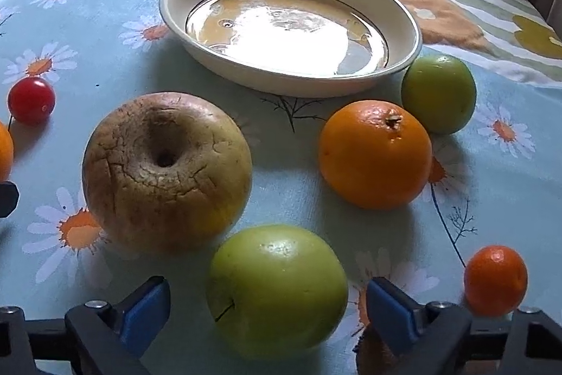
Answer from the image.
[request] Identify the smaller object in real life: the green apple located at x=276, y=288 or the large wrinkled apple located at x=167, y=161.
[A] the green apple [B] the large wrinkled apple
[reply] [A] the green apple
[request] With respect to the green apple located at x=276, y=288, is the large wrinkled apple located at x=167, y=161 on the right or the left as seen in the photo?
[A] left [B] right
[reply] [A] left
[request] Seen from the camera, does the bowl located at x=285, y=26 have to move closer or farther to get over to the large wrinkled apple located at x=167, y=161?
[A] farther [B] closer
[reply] [B] closer
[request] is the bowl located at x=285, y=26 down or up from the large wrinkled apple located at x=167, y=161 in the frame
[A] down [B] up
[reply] [B] up
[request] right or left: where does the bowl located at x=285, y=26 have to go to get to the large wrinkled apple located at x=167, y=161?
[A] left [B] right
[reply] [A] left
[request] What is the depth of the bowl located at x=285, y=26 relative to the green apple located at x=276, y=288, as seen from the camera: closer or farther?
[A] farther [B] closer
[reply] [A] farther
